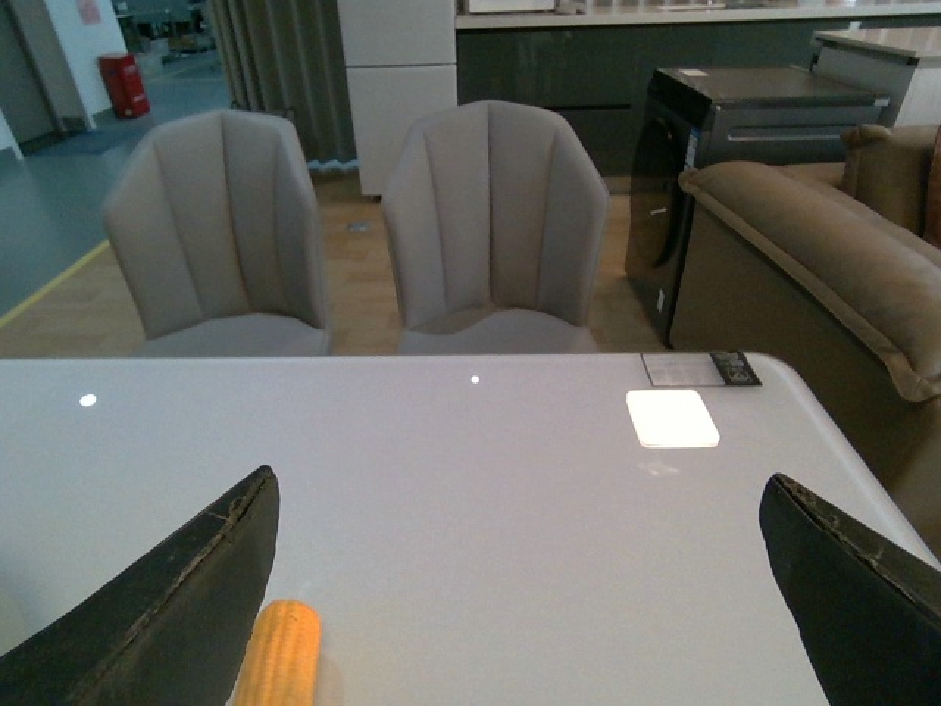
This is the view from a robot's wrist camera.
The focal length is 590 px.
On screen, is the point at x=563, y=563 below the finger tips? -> yes
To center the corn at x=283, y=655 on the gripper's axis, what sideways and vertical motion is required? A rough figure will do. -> left: 13 centimeters, then down: 29 centimeters
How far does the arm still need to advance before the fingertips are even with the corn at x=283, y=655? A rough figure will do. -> 16 centimeters
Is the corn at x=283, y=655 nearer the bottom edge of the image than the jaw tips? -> yes
